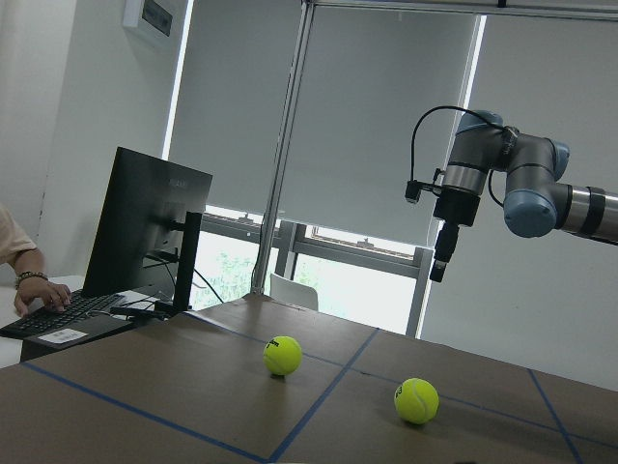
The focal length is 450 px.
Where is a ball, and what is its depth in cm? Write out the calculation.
Position in the image: (417, 400)
Edge pixels: (416, 378), (416, 423)
Size in the image = 423 - 378 = 45 px
Real size: about 6.6 cm
Distance from the camera = focal length * real size / size in the image = 450 * 6.6 / 45 = 66.0 cm
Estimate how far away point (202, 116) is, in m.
2.848
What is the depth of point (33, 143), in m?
1.932
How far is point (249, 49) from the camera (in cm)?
275.6
